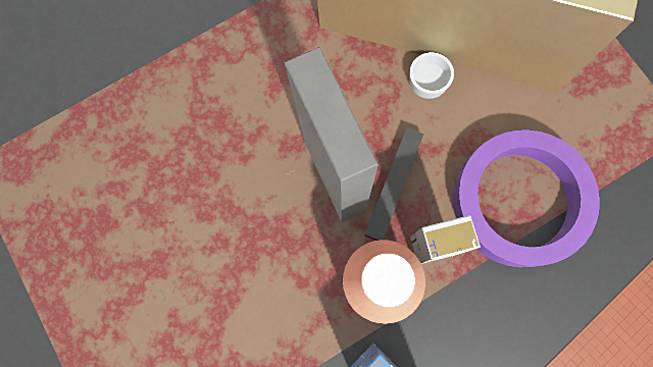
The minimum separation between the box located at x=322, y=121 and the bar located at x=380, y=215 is 0.6 cm.
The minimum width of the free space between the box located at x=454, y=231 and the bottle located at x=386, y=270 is 0.6 cm.
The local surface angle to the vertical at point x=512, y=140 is 90°.
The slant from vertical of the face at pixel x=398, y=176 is 90°.
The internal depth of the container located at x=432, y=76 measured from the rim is 1.3 cm.
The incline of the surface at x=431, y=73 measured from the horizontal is 0°.
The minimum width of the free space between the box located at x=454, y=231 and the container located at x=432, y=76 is 10.8 cm.
